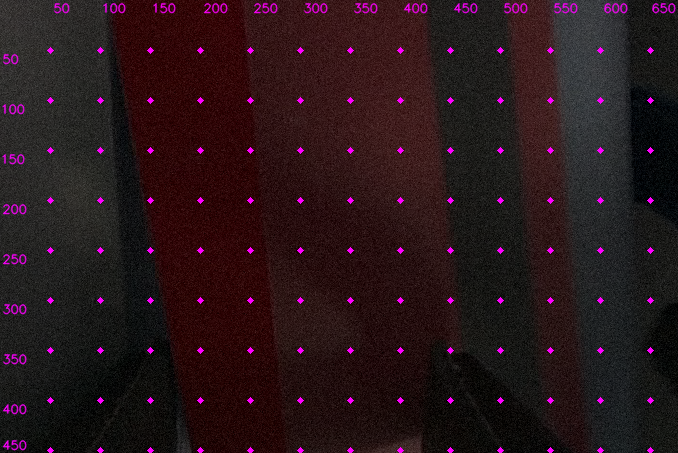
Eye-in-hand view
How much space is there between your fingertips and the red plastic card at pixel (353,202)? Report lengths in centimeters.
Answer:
Roughly 2.6 cm
